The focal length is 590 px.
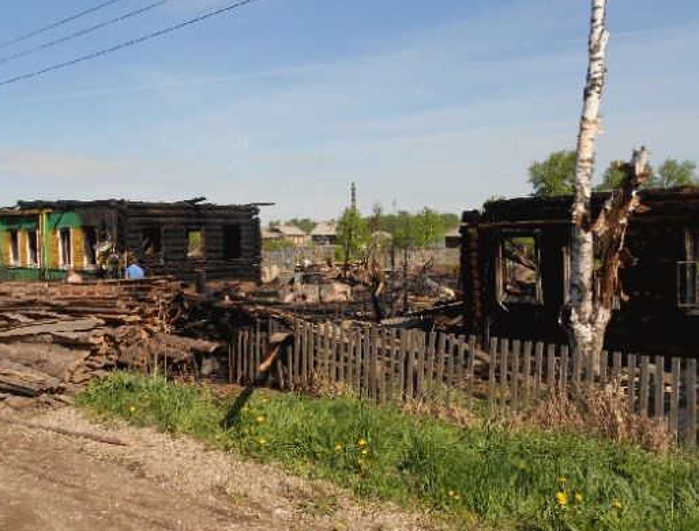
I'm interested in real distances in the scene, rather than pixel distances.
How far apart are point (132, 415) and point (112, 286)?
161 inches

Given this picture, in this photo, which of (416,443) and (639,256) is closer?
(416,443)

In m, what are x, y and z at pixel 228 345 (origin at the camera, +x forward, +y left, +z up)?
(10.82, 2.24, -1.47)

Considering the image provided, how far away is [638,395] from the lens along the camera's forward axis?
7.21m

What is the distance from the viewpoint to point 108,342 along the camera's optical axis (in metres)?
10.2

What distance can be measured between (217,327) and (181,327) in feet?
2.33

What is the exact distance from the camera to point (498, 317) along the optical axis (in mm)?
13217

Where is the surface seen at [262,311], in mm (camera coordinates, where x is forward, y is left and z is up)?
(10623, 1580, -826)

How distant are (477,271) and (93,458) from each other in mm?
9021

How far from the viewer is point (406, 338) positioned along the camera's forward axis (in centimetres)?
833

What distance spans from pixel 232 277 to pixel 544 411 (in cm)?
1822

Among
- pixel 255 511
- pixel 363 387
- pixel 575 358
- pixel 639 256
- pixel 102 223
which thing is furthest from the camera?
pixel 102 223

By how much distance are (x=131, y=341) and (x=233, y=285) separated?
10021 millimetres

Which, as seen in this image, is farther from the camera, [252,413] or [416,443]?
[252,413]

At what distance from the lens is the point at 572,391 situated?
7.26 meters

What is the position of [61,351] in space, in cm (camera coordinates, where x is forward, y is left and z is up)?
(977, 483, -145)

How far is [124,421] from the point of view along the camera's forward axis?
8195mm

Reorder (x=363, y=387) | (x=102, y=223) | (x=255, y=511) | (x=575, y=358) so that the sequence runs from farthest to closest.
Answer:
(x=102, y=223), (x=363, y=387), (x=575, y=358), (x=255, y=511)

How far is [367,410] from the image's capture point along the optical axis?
7.50m

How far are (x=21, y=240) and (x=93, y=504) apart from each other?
21632mm

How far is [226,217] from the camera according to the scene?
23.6m

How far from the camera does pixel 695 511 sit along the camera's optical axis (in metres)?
4.93

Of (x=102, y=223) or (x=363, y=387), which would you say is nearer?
(x=363, y=387)
